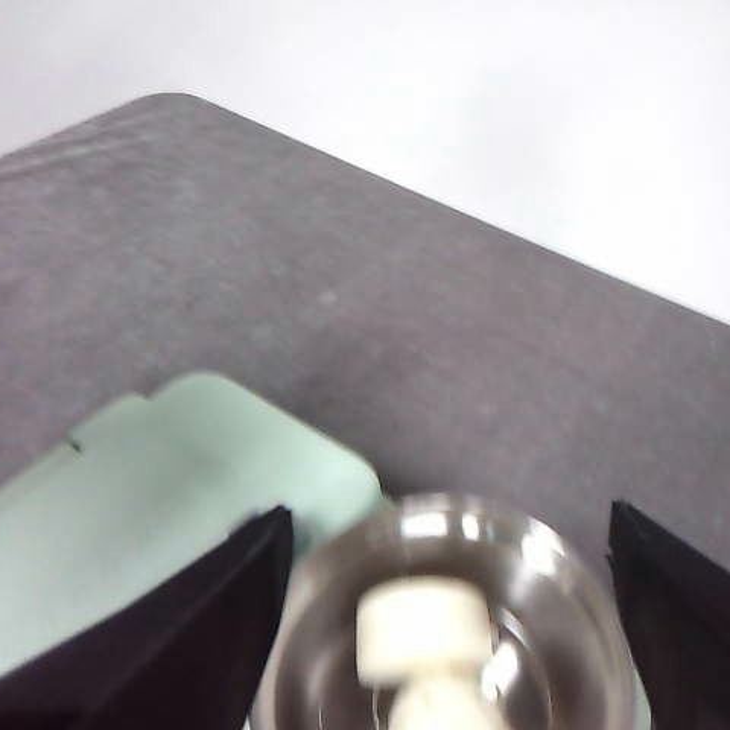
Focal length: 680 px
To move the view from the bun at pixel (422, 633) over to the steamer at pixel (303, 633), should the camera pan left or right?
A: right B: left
B: left
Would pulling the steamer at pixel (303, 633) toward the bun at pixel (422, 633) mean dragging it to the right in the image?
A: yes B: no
A: yes
